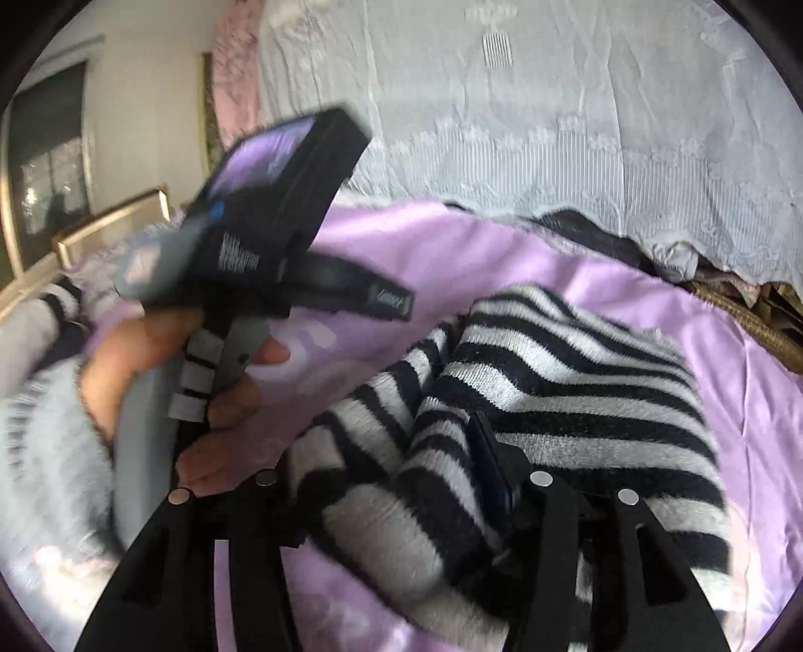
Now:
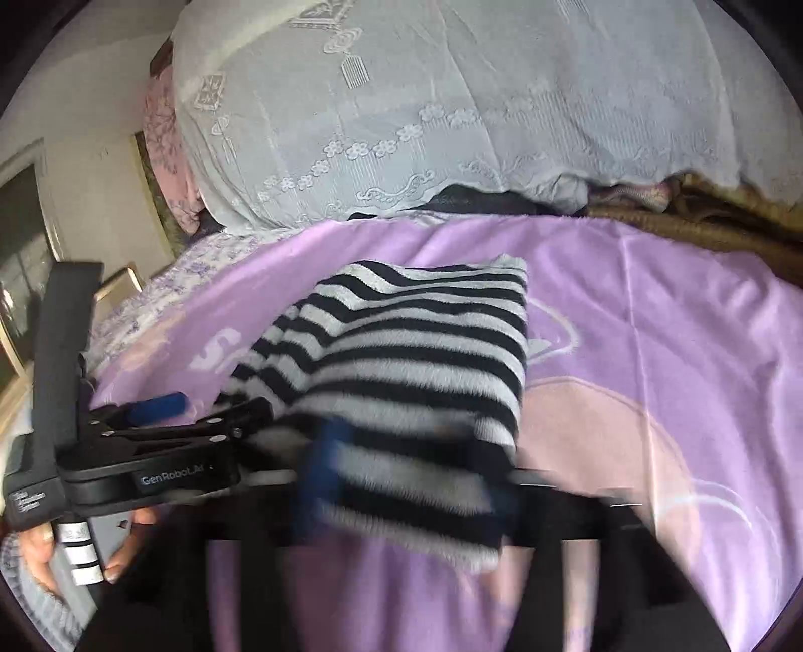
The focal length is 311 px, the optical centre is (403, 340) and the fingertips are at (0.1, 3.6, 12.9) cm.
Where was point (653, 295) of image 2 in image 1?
[759, 410]
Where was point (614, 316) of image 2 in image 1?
[734, 424]
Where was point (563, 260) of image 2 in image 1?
[702, 350]
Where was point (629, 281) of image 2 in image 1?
[747, 392]
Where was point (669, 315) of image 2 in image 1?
[766, 434]
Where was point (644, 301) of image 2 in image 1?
[753, 414]
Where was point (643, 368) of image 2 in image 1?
[753, 484]
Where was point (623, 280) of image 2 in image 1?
[745, 389]
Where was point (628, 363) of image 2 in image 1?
[745, 477]
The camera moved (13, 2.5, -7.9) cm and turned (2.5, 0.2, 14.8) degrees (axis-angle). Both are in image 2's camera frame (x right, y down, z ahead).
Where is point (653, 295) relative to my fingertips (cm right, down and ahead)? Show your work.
Match in image 1: (759, 410)
Lens distortion: too large to triangulate
Depth by eye ≈ 21.4 cm
Right of the camera ≈ 22.8 cm
Down from the camera ≈ -4.2 cm
From the fingertips = (right, down, depth) − fingertips = (22.8, -4.2, 21.4) − (0.1, 3.6, 12.9) = (22.7, -7.8, 8.5) cm
Between the fingers? no
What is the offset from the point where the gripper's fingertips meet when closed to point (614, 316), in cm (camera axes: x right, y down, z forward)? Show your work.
Match in image 1: (734, 424)
Lens distortion: too large to triangulate
Depth by eye ≈ 21.8 cm
Right of the camera ≈ 17.8 cm
Down from the camera ≈ -2.1 cm
From the fingertips = (right, down, depth) − fingertips = (17.8, -2.1, 21.8) − (0.1, 3.6, 12.9) = (17.7, -5.7, 8.9) cm
Between the fingers? no
